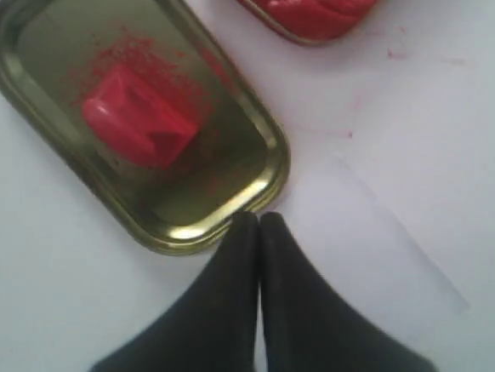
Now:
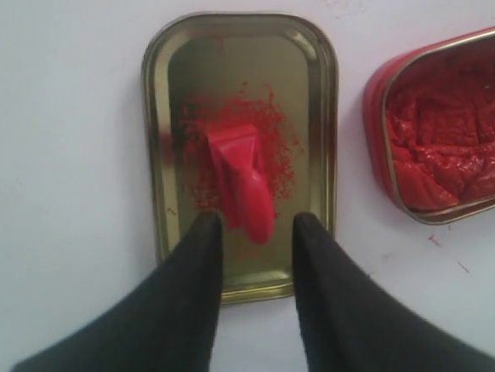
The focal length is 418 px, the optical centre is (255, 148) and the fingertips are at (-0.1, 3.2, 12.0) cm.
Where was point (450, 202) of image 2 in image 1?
[367, 1]
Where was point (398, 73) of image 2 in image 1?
out of view
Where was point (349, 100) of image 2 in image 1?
out of view
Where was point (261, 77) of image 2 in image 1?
[104, 20]
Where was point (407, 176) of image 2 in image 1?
[300, 9]
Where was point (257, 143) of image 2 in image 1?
[128, 78]
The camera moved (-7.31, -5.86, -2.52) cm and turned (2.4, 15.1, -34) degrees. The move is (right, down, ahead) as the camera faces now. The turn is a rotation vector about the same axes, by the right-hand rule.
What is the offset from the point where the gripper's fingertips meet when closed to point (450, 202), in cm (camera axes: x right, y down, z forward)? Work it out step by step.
Same point in image 1: (367, 1)
Lens distortion: small
With the camera's turn undone = (367, 1) rotated by (-2.4, -15.1, 34) degrees = (313, 78)
Shift in x = 313 − 450 = -137 px
Pixels from centre = 313 − 255 = 58 px
Depth = (focal length × move right − pixels from centre × move ahead) / shift = (418 × (-7.31) − 58 × (-2.52)) / (-137) = (-3055.58 − (-146.16)) / (-137) = -2909.42 / (-137) = 21.2 cm
Right of the camera = (x − centre x) × depth / focal length = (450 − 255) × 21.2 / 418 = 9.9 cm
Down from the camera = (y − centre y) × depth / focal length = (202 − 148) × 21.2 / 418 = 2.7 cm
From the fingertips = (right, down, depth) − fingertips = (9.9, 2.7, 21.2) − (-0.1, 3.2, 12.0) = (10.0, -0.5, 9.2) cm
Between the fingers? no
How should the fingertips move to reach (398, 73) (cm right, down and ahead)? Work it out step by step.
Same point in image 1: out of view, so can't triangulate
Estimated depth ≈ 20.0 cm
Right of the camera = (x − centre x) × depth / focal length = (398 − 255) × 20.0 / 418 = 6.8 cm
Down from the camera = (y − centre y) × depth / focal length = (73 − 148) × 20.0 / 418 = -3.6 cm
From the fingertips = (right, down, depth) − fingertips = (6.8, -3.6, 20.0) − (-0.1, 3.2, 12.0) = (6.9, -6.8, 8.0) cm
Between the fingers? no
